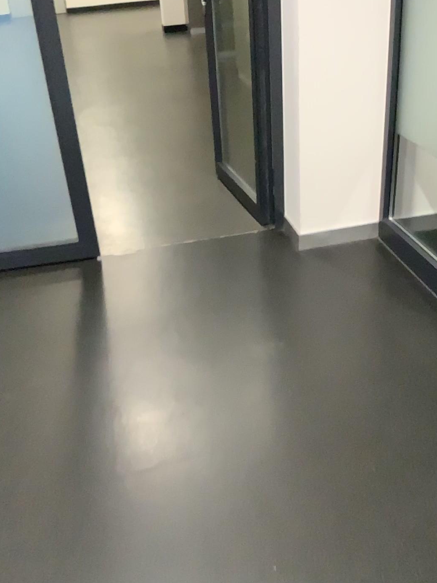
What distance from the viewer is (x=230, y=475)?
1.93 metres

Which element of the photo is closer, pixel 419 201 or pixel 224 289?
pixel 224 289

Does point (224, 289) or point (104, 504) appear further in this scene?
point (224, 289)

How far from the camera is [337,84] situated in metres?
2.92

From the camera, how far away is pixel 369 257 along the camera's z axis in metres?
3.06

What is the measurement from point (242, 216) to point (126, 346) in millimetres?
1338

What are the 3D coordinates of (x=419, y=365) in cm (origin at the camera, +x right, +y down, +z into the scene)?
(70, 26, 232)

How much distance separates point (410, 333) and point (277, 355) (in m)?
0.51

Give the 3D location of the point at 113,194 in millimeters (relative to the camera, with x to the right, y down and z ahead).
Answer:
(-614, -565, 3999)

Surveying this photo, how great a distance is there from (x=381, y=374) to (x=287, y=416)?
39cm

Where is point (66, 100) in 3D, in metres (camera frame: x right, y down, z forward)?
(-0.68, -0.85, 3.06)

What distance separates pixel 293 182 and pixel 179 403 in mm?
1382

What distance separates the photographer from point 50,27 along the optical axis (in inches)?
112

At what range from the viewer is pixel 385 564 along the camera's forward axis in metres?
1.62

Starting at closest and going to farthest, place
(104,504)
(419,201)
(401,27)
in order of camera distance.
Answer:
(104,504), (401,27), (419,201)

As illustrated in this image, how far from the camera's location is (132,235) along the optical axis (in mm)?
3497

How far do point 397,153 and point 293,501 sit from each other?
185 centimetres

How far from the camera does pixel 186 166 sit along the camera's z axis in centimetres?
444

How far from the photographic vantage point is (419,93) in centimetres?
292

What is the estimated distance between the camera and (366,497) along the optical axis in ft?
5.96

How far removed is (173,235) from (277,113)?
82 cm

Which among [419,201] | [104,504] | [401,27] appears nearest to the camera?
[104,504]
